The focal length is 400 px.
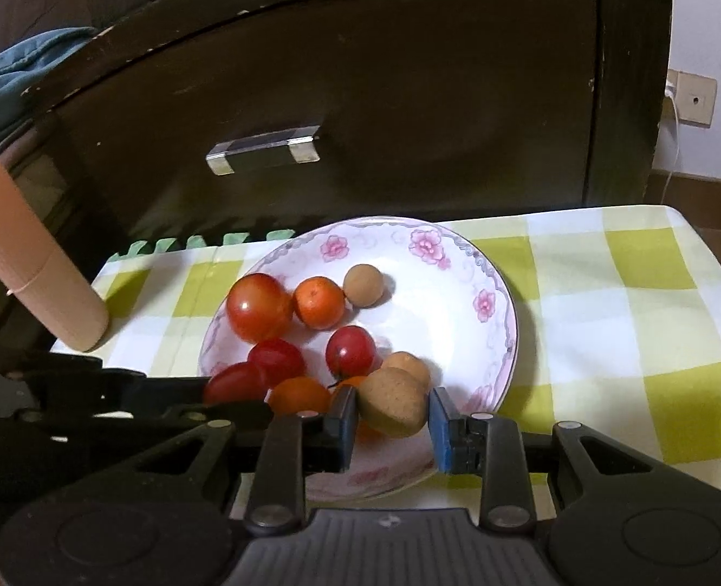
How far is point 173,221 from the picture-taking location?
355mm

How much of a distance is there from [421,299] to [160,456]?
190mm

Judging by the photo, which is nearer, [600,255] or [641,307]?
[641,307]

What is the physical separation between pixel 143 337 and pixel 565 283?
1.029 feet

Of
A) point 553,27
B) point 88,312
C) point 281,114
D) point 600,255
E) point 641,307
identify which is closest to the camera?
point 553,27

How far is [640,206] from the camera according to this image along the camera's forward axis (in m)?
0.233

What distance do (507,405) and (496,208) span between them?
0.478 ft

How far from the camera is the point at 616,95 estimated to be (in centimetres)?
18.3

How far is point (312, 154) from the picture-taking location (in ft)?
0.832

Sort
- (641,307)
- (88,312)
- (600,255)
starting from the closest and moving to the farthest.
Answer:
(641,307) → (600,255) → (88,312)

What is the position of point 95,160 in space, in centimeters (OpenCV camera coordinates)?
(-26.0, -12.9, 31.5)

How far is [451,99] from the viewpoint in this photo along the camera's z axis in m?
0.221

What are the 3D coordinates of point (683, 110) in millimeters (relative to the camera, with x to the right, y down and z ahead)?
(526, -310, 454)

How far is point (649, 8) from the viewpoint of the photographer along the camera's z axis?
13.5 cm

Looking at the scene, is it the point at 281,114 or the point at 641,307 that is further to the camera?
the point at 281,114

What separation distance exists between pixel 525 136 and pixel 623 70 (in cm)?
7.9

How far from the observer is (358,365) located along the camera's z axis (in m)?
0.209

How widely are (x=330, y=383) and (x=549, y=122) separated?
0.205m

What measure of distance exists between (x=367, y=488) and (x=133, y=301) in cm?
27.9

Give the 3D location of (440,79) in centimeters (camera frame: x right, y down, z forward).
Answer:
(4.5, -12.7, 21.3)

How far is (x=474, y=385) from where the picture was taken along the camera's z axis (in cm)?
18.8

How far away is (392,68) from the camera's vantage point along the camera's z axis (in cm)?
21.4
